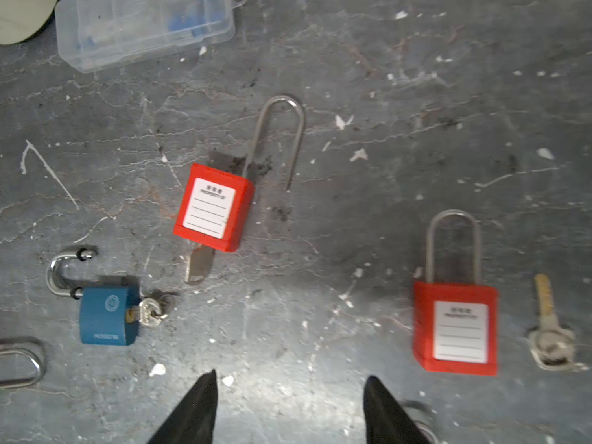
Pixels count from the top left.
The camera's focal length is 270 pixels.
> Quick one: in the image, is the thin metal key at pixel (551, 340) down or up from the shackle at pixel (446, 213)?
down
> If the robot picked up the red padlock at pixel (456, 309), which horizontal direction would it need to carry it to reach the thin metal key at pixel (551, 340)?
right
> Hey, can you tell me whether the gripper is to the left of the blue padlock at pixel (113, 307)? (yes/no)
no
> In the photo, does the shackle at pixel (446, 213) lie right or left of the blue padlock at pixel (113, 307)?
right
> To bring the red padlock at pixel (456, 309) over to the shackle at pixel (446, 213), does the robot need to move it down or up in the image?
up
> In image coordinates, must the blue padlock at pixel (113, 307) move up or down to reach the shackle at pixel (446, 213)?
up
